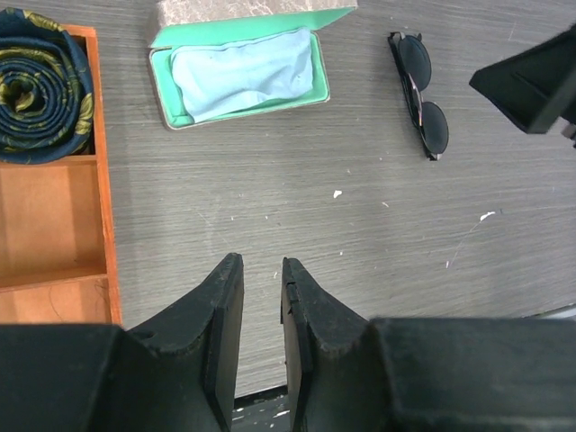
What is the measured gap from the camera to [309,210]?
39.5 cm

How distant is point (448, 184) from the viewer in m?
0.48

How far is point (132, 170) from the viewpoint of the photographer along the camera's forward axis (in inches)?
12.47

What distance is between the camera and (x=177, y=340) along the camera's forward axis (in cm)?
6.8

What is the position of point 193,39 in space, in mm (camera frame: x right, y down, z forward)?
(-72, -136, 294)

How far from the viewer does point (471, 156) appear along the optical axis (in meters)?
0.50

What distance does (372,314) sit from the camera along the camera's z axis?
440 mm

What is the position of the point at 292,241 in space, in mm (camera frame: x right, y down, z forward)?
(4, 26, 389)

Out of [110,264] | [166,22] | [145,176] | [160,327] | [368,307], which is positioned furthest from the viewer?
[368,307]

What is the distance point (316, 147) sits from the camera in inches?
15.53

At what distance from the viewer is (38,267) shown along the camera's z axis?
286 mm

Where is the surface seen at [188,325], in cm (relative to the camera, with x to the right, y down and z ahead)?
(-2.1, 2.3, 7.9)

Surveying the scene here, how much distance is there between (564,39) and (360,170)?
0.20m

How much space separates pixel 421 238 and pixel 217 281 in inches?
15.61

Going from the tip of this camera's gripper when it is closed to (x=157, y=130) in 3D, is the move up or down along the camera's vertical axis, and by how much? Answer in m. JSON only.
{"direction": "up", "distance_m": 0.091}

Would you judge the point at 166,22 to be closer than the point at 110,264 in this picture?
Yes

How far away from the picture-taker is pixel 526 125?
0.906 feet

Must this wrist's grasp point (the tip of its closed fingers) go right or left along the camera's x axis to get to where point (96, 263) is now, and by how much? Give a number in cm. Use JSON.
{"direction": "left", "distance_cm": 14.3}

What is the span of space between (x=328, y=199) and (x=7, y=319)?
0.30 metres

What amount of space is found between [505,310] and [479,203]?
0.16 metres

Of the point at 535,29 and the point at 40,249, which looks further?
the point at 535,29

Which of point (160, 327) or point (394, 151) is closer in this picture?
point (160, 327)

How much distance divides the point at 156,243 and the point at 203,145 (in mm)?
96

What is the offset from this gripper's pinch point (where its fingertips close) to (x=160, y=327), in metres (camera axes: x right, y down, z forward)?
(-0.016, 0.004, -0.071)

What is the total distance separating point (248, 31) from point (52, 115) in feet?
0.53

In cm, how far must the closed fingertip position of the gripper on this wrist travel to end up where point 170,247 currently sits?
20.7

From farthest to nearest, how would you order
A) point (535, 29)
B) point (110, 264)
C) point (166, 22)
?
1. point (535, 29)
2. point (110, 264)
3. point (166, 22)
